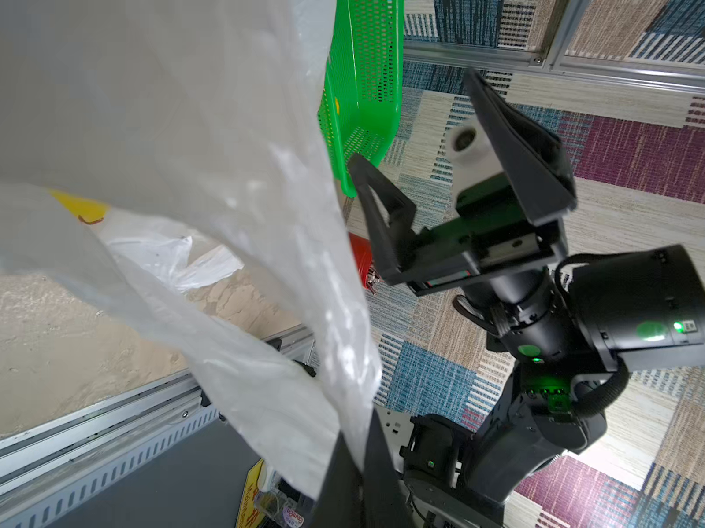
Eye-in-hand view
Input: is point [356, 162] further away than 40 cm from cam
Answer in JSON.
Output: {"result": false}
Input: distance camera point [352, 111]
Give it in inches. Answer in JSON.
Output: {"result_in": 24.4}
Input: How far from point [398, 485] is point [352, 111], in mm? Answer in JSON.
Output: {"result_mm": 655}
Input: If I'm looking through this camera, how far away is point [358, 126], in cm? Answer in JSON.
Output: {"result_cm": 65.5}
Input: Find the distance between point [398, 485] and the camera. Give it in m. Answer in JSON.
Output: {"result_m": 0.067}
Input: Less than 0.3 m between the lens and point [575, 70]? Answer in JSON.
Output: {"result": false}
